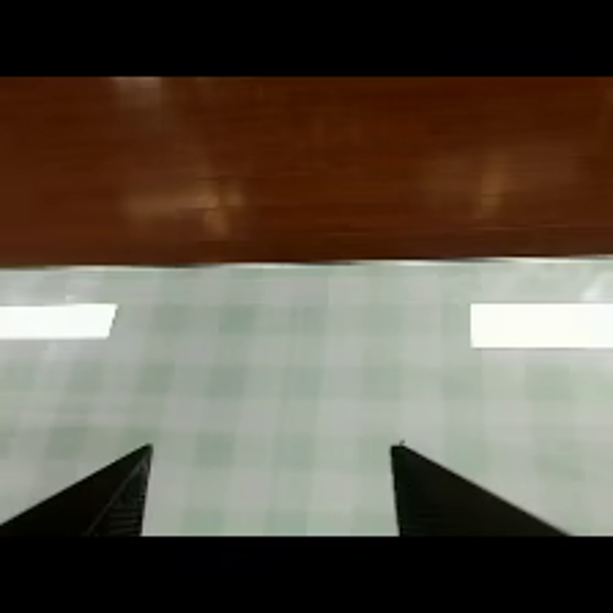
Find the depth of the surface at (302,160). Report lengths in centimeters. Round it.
about 63 cm

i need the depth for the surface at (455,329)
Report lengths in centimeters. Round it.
about 64 cm

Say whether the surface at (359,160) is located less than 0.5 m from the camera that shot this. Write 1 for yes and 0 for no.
0

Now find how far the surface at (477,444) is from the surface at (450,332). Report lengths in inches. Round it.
about 5 in

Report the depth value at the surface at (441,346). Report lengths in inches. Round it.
about 25 in

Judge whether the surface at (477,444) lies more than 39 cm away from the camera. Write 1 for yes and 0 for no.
1

